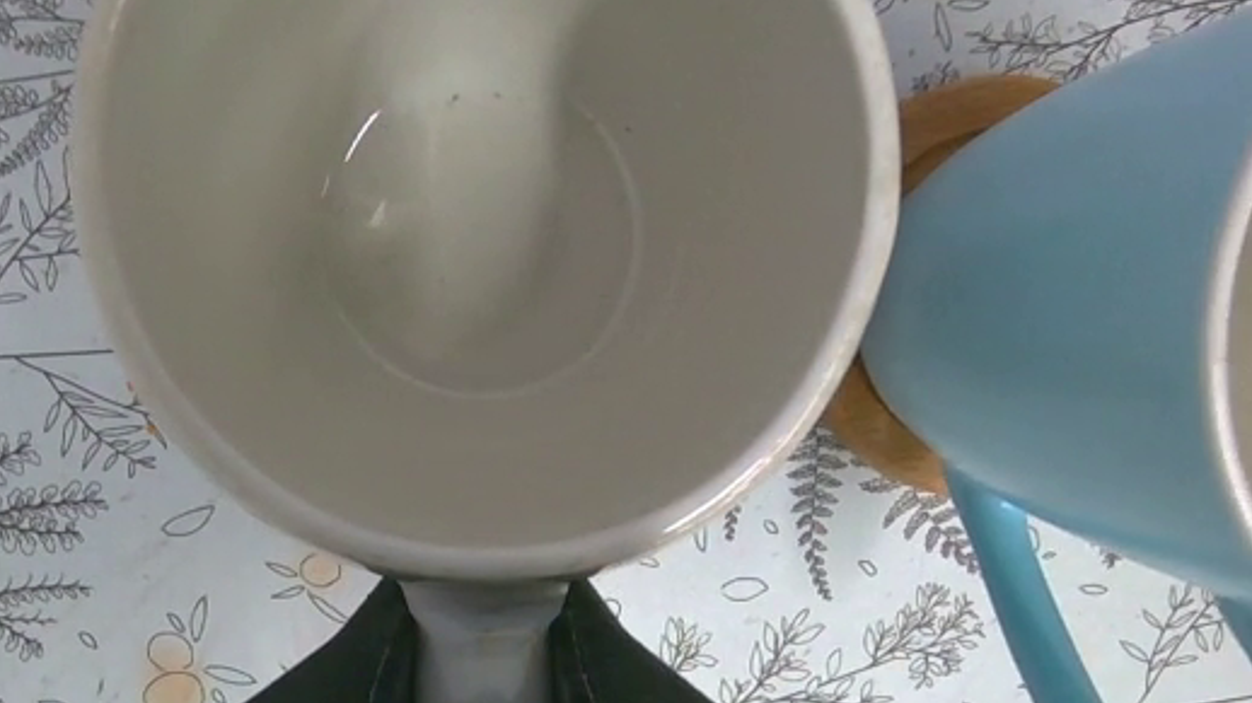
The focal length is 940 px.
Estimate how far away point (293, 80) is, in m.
0.119
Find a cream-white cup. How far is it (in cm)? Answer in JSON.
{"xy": [479, 199], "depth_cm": 14.1}
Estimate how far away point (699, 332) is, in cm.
12.1
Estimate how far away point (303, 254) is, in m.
0.133
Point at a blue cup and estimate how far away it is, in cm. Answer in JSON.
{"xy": [1108, 344], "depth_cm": 11.2}
